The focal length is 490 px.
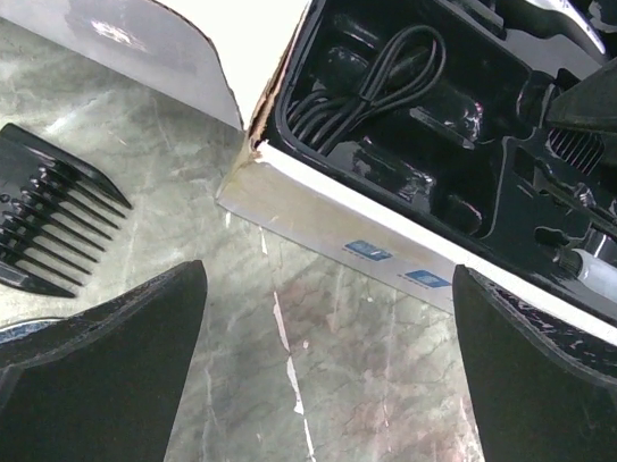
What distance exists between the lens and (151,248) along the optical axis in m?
0.19

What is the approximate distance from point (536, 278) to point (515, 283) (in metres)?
0.01

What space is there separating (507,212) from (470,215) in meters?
0.01

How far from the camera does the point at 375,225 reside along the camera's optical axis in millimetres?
165

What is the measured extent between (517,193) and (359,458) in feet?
0.42

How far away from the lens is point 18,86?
0.19 meters

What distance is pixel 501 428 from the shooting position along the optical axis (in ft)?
0.33

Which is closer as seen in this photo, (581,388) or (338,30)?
(581,388)

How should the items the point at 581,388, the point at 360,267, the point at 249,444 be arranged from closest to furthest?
the point at 581,388 → the point at 249,444 → the point at 360,267

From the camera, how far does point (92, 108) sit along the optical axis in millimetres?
198

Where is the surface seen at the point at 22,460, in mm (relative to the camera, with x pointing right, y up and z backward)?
(-39, -32, -71)

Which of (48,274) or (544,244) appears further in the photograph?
(544,244)

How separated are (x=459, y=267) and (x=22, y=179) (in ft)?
0.49

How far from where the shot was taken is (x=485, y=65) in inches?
8.89

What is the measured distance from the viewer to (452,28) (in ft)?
0.71

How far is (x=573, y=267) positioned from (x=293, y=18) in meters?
0.15

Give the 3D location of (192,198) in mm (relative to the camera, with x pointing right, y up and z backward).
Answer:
(-47, 14, -204)

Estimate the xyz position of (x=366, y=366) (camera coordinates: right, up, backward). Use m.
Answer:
(0.026, -0.059, -0.215)

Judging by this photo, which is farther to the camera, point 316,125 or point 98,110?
point 98,110

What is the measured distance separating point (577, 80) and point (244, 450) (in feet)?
0.76

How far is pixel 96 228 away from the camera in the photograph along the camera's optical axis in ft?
0.60

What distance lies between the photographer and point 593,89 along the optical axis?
0.21 meters

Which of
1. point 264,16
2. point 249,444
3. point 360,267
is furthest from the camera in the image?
point 360,267
